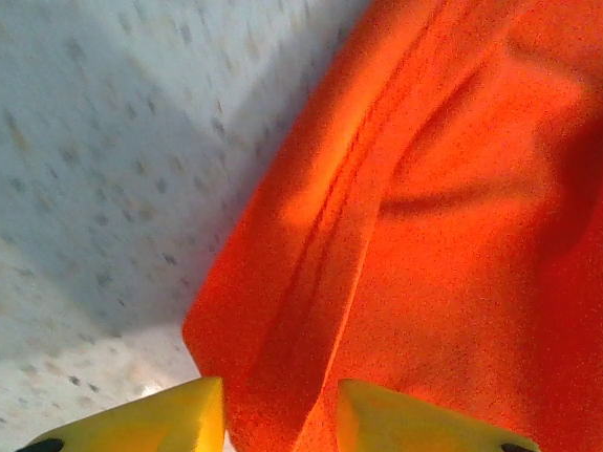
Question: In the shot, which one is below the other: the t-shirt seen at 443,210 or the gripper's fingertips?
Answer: the gripper's fingertips

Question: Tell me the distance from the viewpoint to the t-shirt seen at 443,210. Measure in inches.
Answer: 5.0

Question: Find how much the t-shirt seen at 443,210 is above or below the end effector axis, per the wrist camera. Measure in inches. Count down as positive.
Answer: -1.1

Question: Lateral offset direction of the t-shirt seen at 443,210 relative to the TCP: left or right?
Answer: right

